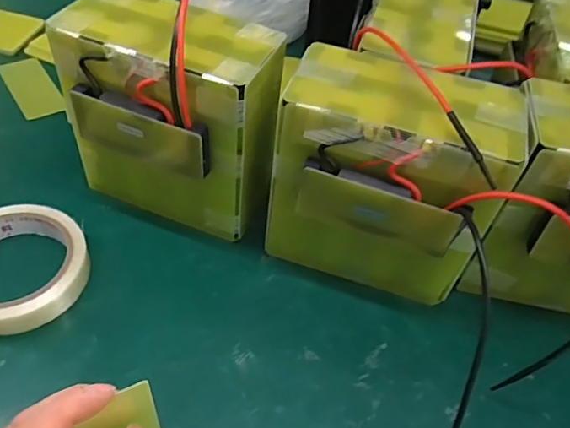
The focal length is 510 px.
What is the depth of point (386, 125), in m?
0.307
